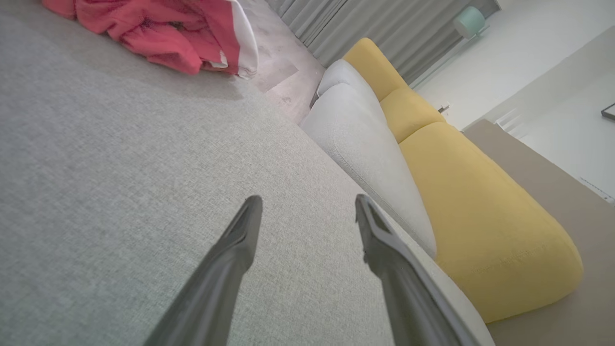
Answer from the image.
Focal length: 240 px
What is the distance between the camera and the spot at pixel (158, 226) in millimetres? Tell me briefly. I'd estimate 149 mm.
depth from camera for the spot at pixel (415, 154)
[millimetres] Tell me briefly. The depth is 1434 mm.
At what distance from the camera does the spot at pixel (129, 126) appear in millimetres? Tell me briefly. About 172 mm.
